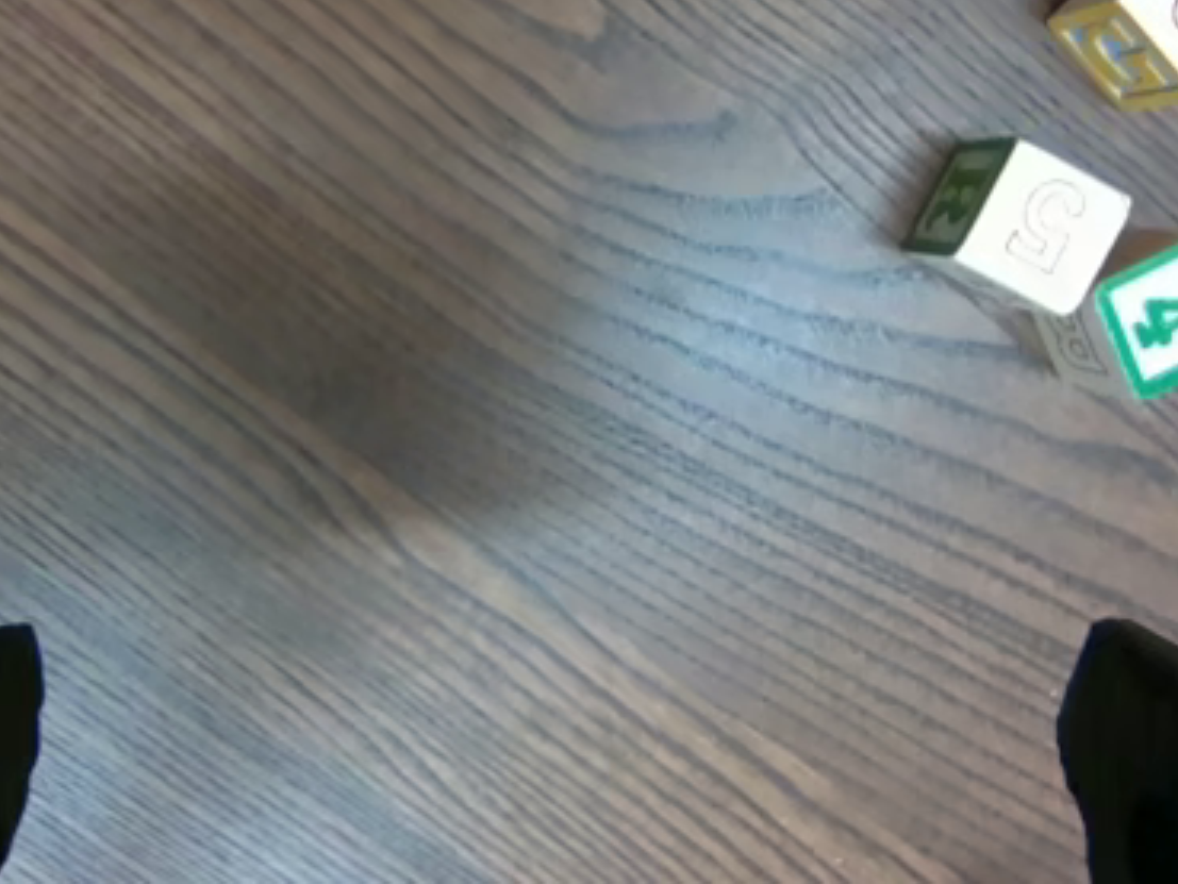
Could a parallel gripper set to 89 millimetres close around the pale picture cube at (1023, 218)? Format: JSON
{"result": true}
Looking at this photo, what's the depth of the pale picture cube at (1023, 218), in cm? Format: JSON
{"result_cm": 22.5}
